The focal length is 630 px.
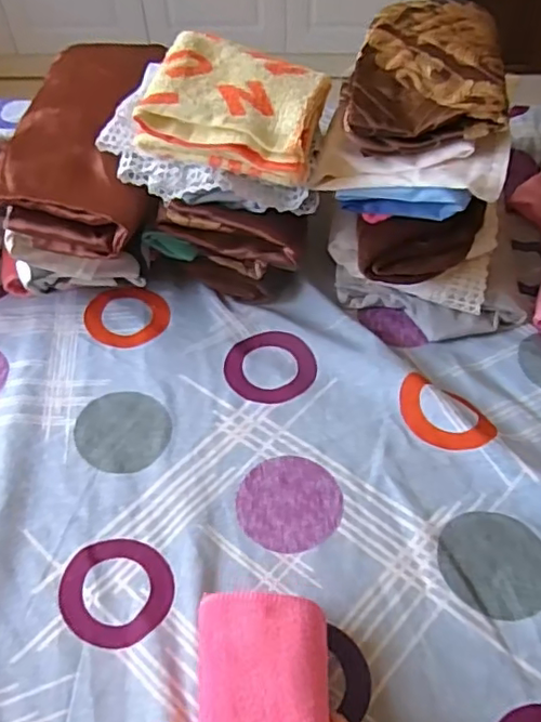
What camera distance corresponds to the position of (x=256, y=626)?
1.514 ft

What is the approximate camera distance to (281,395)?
653mm

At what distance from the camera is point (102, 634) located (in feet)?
1.682

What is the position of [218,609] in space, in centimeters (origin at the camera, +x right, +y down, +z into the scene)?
(-3.9, 18.5, 47.1)

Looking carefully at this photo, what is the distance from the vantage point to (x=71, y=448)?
61.3 centimetres

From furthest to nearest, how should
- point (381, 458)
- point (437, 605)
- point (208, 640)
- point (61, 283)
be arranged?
point (61, 283), point (381, 458), point (437, 605), point (208, 640)

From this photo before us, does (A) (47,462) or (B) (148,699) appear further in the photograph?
(A) (47,462)

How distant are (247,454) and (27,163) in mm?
347

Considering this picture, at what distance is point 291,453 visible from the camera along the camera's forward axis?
60.9 centimetres

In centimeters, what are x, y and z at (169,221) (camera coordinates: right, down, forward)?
(-9.7, -13.4, 61.1)

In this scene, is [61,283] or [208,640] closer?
[208,640]

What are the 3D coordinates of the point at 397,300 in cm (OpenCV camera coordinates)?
(14.0, -6.7, 69.4)

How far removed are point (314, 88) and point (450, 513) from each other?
414mm

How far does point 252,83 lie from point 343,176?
0.122m

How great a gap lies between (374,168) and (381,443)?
0.258 metres

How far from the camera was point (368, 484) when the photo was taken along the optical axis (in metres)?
0.588

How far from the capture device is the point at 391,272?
622 mm

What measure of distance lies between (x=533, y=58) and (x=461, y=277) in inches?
46.22

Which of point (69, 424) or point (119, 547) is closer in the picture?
point (119, 547)

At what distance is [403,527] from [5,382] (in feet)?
1.391

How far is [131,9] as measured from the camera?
153.8 centimetres

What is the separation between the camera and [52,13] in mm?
1561

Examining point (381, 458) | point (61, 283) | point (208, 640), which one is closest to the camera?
point (208, 640)
